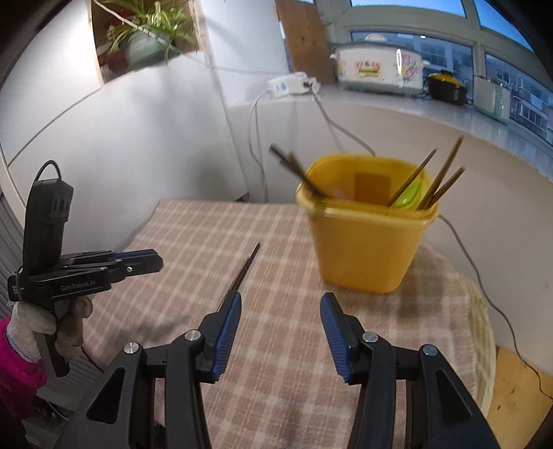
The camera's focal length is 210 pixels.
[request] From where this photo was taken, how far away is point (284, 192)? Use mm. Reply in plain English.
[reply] The estimated depth of point (284, 192) from the camera is 610 mm.
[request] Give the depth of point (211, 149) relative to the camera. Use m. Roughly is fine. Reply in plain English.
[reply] Point (211, 149) lies at roughly 0.57 m from the camera.
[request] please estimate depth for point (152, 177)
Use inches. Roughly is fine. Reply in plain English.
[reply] The distance from the camera to point (152, 177) is 19 in.
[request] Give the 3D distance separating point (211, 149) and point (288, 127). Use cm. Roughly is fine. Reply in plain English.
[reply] From point (211, 149) to point (288, 127) it is 26 cm.
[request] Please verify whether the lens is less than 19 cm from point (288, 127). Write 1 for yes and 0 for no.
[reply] 0
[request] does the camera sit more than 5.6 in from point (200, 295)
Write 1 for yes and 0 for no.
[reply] 1
